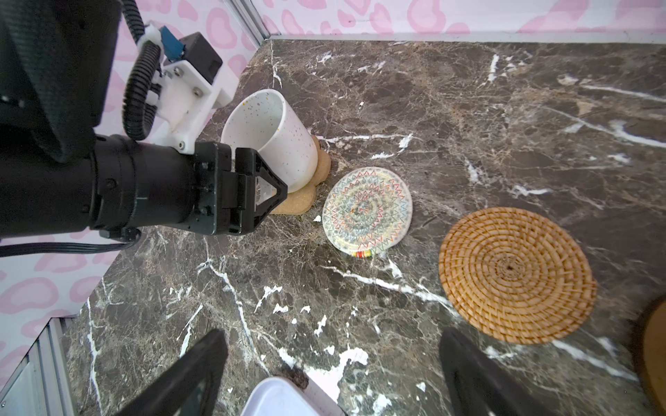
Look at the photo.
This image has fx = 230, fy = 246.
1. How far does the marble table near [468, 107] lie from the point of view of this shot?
27.3 cm
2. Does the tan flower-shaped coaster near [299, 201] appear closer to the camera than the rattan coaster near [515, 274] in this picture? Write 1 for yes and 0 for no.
0
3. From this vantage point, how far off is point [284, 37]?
51.6 cm
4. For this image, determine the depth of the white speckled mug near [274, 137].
23.8 cm
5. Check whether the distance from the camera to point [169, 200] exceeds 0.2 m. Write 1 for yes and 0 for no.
0
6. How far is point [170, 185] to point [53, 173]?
5.4 cm
